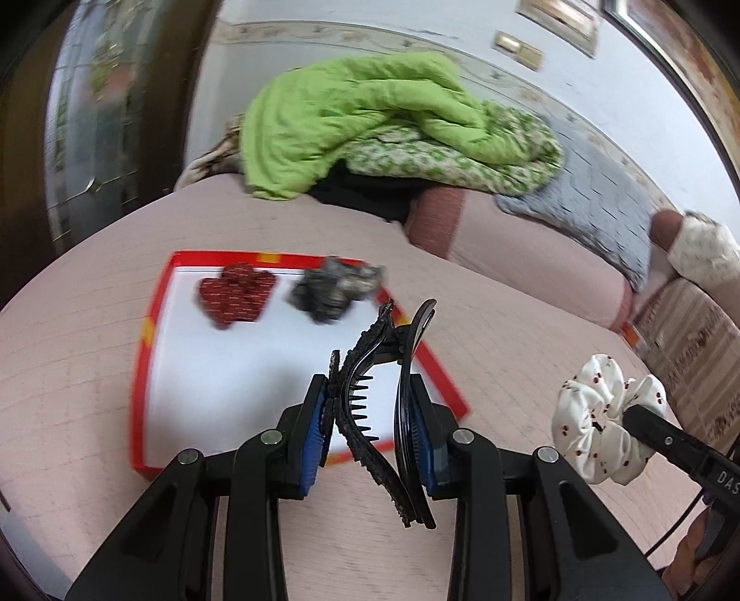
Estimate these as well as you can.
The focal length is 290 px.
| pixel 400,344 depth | 13.0 centimetres |
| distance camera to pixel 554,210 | 57.4 centimetres |
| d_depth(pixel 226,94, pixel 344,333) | 42.4 centimetres |
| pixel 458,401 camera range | 24.2 centimetres |
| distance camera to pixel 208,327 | 24.4 centimetres |
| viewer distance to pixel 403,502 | 8.5 centimetres |
